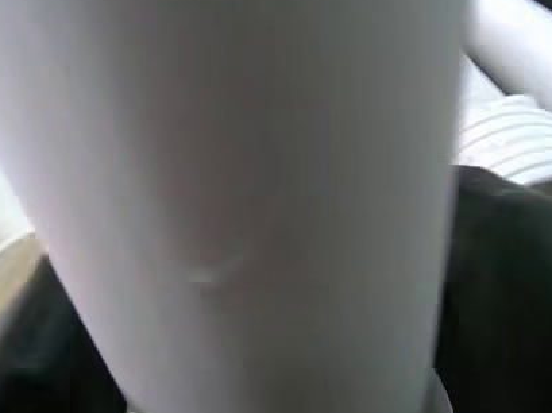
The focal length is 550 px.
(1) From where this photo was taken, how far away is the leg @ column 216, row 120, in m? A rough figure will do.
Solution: 0.05 metres
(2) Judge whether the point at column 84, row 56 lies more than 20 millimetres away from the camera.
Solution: yes
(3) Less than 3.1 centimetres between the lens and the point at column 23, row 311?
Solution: no
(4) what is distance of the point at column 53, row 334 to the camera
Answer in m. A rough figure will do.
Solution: 0.06 metres
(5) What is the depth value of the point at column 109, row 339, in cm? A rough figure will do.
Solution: 6 centimetres
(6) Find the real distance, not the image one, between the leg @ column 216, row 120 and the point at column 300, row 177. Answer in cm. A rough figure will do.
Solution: 1 centimetre
